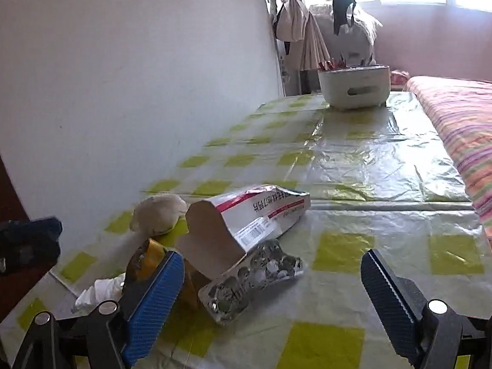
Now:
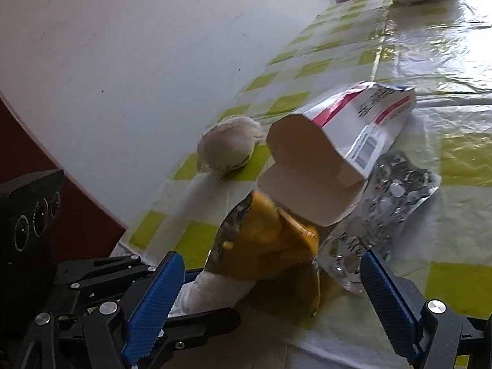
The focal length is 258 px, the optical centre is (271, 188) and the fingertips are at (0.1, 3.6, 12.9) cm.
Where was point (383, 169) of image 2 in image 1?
[263, 250]
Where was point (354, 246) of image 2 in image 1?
[228, 295]
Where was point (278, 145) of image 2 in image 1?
[191, 221]
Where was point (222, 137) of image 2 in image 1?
[155, 207]
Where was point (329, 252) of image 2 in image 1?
[208, 294]
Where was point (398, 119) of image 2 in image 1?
[291, 216]
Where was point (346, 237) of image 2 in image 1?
[222, 287]
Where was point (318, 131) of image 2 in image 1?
[218, 215]
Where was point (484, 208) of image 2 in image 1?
[343, 287]
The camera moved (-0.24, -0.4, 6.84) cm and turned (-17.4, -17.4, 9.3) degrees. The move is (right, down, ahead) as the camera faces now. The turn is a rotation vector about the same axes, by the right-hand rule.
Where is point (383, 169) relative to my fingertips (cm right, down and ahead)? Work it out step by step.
Same point in image 1: (263, 250)
Lens distortion: too large to triangulate
Depth by eye ≈ 15.0 cm
Right of the camera ≈ 6.9 cm
Down from the camera ≈ -1.2 cm
Offset = (right, down, depth) - fingertips = (6.9, -1.2, 15.0) - (0.1, 3.6, 12.9) = (6.8, -4.8, 2.1) cm
Would the fingertips close on that exact spot? no
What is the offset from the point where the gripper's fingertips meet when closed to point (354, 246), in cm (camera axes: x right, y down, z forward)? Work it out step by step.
Same point in image 1: (228, 295)
Lens distortion: too large to triangulate
Depth by eye ≈ 14.3 cm
Right of the camera ≈ 4.9 cm
Down from the camera ≈ 3.4 cm
Offset = (right, down, depth) - fingertips = (4.9, 3.4, 14.3) - (0.1, 3.6, 12.9) = (4.8, -0.2, 1.4) cm
Would the fingertips close on that exact spot? maybe
